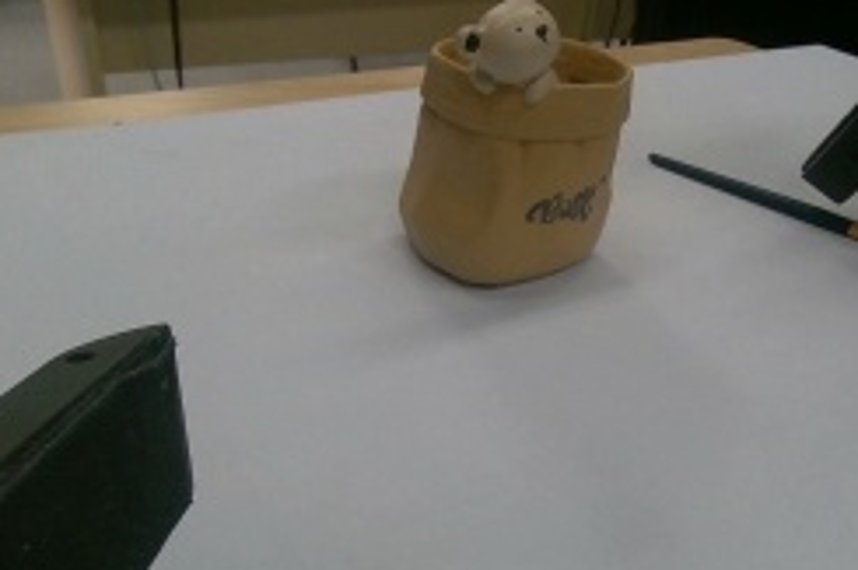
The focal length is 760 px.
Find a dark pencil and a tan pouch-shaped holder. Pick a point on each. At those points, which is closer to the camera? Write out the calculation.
Dark pencil: at (800, 211), depth ≈ 37.2 cm
Tan pouch-shaped holder: at (506, 194), depth ≈ 26.8 cm
Compare the depths: 26.8 < 37.2
Closer: tan pouch-shaped holder
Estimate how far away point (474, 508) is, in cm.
20.3
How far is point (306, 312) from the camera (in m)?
0.268
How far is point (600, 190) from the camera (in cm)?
29.3
